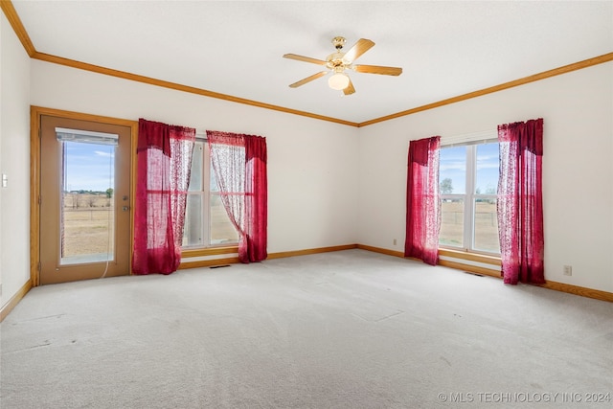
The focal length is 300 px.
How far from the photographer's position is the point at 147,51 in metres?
3.34

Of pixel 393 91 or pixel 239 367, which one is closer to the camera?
pixel 239 367

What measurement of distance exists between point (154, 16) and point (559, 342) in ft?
14.2

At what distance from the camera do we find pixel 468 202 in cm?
473

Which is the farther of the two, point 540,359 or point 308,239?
point 308,239

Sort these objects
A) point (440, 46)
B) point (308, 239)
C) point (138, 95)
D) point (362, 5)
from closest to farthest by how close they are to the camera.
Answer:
1. point (362, 5)
2. point (440, 46)
3. point (138, 95)
4. point (308, 239)

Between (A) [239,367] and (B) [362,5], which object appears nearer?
(A) [239,367]

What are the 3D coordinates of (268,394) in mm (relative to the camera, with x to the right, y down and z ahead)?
(-213, 1066, 1699)

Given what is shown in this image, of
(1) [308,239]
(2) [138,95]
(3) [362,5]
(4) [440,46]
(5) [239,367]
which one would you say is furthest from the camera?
(1) [308,239]

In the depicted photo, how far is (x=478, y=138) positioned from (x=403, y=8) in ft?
9.04

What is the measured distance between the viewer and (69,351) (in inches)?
83.4

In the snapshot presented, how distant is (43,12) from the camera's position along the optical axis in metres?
2.69

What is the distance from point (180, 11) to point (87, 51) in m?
1.54

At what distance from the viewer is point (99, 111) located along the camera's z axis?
385 centimetres

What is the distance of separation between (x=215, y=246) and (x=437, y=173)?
3791 mm

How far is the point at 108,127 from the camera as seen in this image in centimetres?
393

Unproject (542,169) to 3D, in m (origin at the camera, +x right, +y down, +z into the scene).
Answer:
(2.98, -0.45, 3.81)

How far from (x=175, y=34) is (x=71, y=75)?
1710 millimetres

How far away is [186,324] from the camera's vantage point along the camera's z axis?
2.60m

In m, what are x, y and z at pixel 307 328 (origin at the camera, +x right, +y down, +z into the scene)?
(0.01, 1.05, 2.56)

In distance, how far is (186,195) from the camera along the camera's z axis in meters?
4.41

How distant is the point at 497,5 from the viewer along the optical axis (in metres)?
2.46

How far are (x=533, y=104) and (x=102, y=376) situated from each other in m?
5.19
